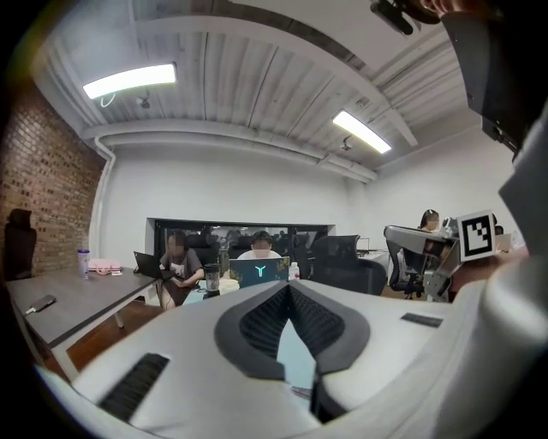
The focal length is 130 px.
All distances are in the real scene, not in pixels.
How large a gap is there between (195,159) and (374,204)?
3.549m

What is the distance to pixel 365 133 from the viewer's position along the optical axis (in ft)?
3.941

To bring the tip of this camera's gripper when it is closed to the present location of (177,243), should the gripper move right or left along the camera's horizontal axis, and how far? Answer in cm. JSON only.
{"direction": "left", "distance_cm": 96.9}

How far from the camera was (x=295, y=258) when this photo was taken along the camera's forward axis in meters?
1.808

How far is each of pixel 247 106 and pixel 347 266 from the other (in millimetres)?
2030

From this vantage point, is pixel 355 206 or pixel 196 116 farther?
pixel 355 206

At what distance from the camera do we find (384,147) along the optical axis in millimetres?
1389

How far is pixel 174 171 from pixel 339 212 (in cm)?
319.0

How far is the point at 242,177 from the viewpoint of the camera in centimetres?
198.6

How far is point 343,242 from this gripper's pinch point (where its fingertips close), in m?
0.583

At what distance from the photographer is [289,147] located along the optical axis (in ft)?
5.453

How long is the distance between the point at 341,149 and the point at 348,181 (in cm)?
95.5

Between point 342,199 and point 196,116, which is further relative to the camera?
point 342,199

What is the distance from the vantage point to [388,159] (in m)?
2.055

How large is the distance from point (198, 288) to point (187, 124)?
1.745m

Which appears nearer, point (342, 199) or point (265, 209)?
point (265, 209)

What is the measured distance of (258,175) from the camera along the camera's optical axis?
2085 mm

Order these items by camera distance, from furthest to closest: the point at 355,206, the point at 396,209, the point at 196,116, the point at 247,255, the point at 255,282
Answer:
the point at 355,206 > the point at 396,209 > the point at 196,116 > the point at 247,255 > the point at 255,282

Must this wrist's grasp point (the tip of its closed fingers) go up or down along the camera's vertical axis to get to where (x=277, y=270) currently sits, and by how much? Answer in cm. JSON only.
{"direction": "down", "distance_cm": 25.2}

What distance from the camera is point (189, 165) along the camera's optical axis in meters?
1.676

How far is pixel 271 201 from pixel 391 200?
2.425m

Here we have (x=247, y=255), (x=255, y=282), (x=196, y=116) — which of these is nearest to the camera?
(x=255, y=282)

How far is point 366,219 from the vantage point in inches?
100.99

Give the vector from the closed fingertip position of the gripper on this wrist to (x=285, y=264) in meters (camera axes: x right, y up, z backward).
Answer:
(0.034, -0.219, -0.619)

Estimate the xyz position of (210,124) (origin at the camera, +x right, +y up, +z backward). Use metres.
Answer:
(-0.829, 1.135, -1.262)

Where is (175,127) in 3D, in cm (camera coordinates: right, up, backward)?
(-122.0, 108.2, -110.7)

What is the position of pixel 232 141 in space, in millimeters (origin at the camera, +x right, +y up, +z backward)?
(-610, 1013, -1519)
